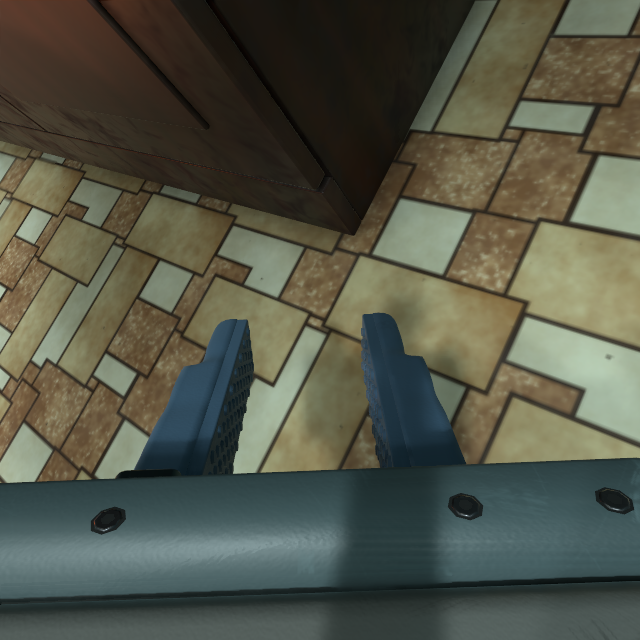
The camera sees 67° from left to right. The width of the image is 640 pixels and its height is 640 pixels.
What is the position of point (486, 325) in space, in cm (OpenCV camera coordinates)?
(13.4, 0.4, 39.0)

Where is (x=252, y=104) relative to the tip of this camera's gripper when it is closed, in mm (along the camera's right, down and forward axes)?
(-41, -153, 164)

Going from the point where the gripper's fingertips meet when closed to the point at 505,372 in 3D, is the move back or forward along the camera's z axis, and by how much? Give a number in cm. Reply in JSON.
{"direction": "forward", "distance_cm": 20.7}

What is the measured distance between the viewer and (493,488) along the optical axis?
71 mm

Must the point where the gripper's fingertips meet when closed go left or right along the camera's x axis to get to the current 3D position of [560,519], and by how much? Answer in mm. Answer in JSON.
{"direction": "right", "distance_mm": 37}

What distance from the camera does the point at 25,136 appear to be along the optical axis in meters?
0.765

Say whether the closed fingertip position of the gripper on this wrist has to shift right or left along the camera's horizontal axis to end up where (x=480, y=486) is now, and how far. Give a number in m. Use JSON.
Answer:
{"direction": "right", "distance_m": 0.028}

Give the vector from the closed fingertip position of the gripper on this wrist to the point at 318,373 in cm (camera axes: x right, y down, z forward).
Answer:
(0.3, 4.1, 27.6)

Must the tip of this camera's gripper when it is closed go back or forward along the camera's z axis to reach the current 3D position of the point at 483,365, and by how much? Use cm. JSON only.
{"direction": "forward", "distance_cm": 21.6}

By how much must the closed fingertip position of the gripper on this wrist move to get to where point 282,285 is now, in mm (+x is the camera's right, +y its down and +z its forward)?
(-34, -43, 331)

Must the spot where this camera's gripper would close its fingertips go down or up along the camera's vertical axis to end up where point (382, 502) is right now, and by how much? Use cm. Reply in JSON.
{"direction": "down", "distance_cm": 1.9}

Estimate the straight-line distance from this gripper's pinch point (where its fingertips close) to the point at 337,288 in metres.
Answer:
0.304

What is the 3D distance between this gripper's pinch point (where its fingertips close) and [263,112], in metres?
0.232

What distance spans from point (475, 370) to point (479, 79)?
29.7cm

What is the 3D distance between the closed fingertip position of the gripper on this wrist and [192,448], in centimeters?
6.9

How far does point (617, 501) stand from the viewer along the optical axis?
67mm

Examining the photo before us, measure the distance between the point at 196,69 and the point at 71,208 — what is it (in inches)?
19.39

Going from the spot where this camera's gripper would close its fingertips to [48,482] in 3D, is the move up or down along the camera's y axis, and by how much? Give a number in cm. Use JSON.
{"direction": "down", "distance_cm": 1.8}

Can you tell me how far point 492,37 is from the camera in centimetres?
49.2
